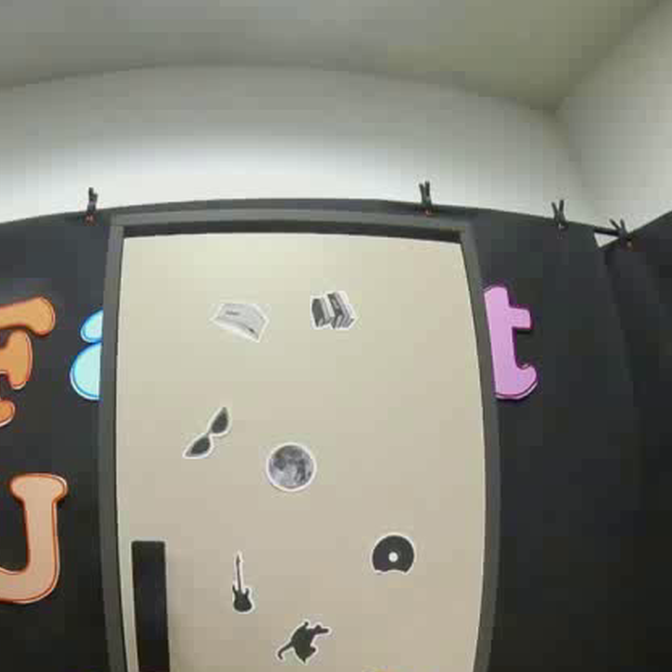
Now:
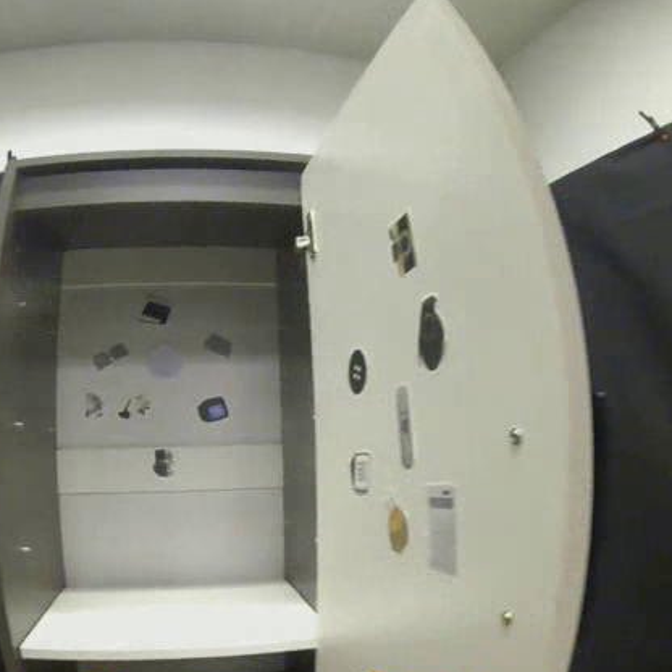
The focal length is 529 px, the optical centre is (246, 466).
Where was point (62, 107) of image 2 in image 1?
[142, 141]
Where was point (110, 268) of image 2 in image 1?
hidden
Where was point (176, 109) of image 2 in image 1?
[263, 144]
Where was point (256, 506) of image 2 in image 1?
hidden
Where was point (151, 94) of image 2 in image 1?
[234, 127]
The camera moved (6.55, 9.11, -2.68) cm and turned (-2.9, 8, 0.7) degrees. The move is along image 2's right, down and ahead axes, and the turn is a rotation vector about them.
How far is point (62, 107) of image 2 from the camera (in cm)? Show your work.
Match in image 1: (142, 141)
Lens distortion: too large to triangulate
Depth ≈ 105.4 cm
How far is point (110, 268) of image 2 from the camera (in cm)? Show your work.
Match in image 1: hidden, so can't triangulate
Depth ≈ 78.5 cm
